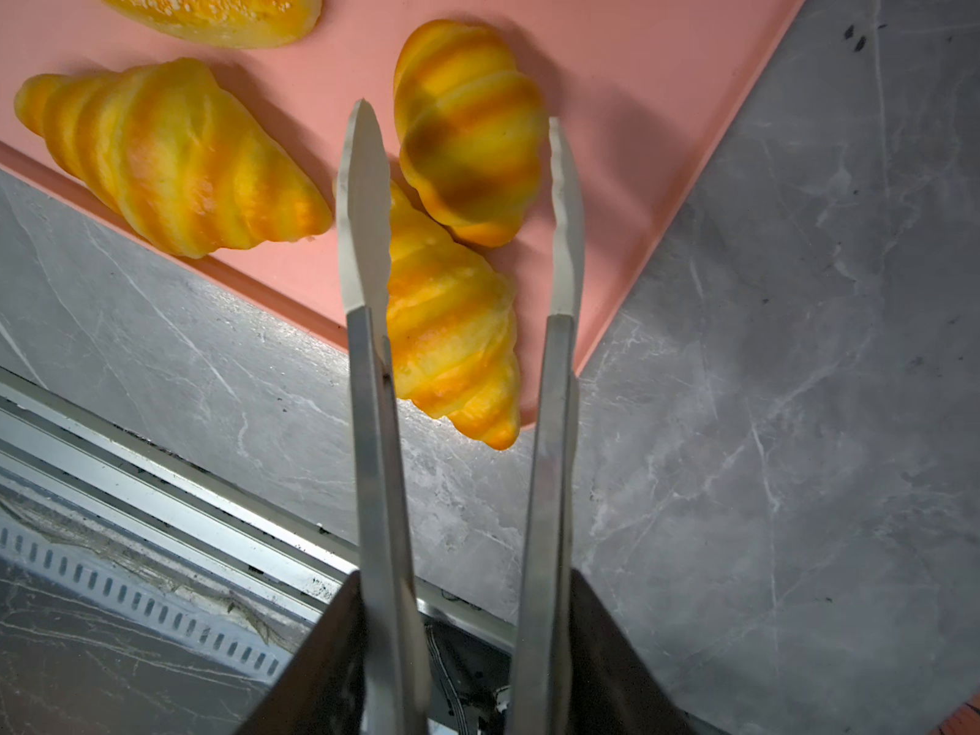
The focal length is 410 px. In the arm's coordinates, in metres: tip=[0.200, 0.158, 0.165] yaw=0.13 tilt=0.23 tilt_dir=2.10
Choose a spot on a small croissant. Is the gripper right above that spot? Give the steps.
Small croissant: pixel (467, 127)
Going straight down, the gripper lands at: (477, 404)
Gap right in the image ≈ -0.005 m
Gap up in the image ≈ 0.115 m
Image right, in the arm's axes = (cos(yaw), sin(yaw)) = (cos(0.13), sin(0.13)) = (0.992, 0.130)
Image up, in the arm's axes = (-sin(yaw), cos(yaw)) = (-0.130, 0.992)
Move = gap right × image right + gap up × image up = -0.005 × (0.992, 0.130) + 0.115 × (-0.130, 0.992) = (-0.020, 0.113) m
New position = tip + move = (0.200, 0.158) + (-0.020, 0.113) = (0.180, 0.271) m
Distance to move = √((-0.020)² + 0.113²) = 0.115 m
Lined up (within 0.02 m)? 0.115 ≥ 0.02, so no
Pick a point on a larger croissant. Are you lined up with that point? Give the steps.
Larger croissant: pixel (444, 319)
Going straight down, the gripper lands at: (477, 404)
Gap right in the image ≈ -0.015 m
Gap up in the image ≈ 0.041 m
Image right, in the arm's axes = (cos(yaw), sin(yaw)) = (cos(0.13), sin(0.13)) = (0.992, 0.130)
Image up, in the arm's axes = (-sin(yaw), cos(yaw)) = (-0.130, 0.992)
Move = gap right × image right + gap up × image up = -0.015 × (0.992, 0.130) + 0.041 × (-0.130, 0.992) = (-0.020, 0.039) m
New position = tip + move = (0.200, 0.158) + (-0.020, 0.039) = (0.180, 0.197) m
Distance to move = √((-0.020)² + 0.039²) = 0.044 m
Lined up (within 0.02 m)? 0.044 ≥ 0.02, so no
